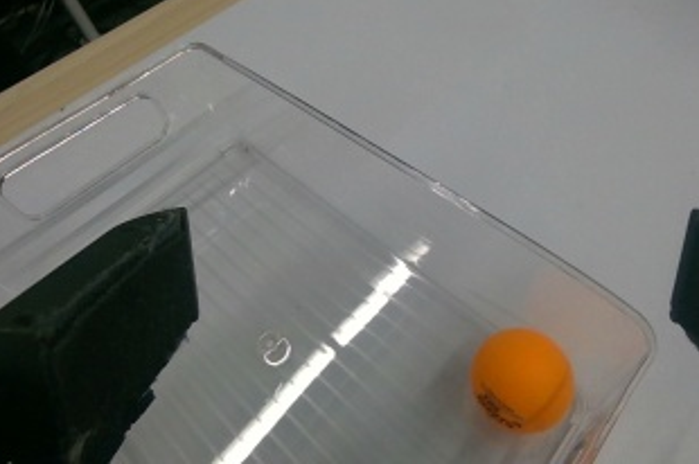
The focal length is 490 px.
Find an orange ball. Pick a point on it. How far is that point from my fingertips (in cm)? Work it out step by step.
Where the fingertips would meet: at (431, 226), depth ≈ 11.4 cm
Orange ball: at (521, 370), depth ≈ 18.3 cm
Forward = object depth - fingertip depth = 18.3 - 11.4 = 6.9 cm
Right of the fingertips ≈ 4.0 cm
Down from the fingertips ≈ 5.9 cm
Total distance = √(forward² + right² + down²) = √(6.9² + 4.0² + 5.9²) = 9.9 cm
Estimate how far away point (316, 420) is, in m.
0.218
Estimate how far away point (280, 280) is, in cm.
26.0
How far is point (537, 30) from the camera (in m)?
0.376
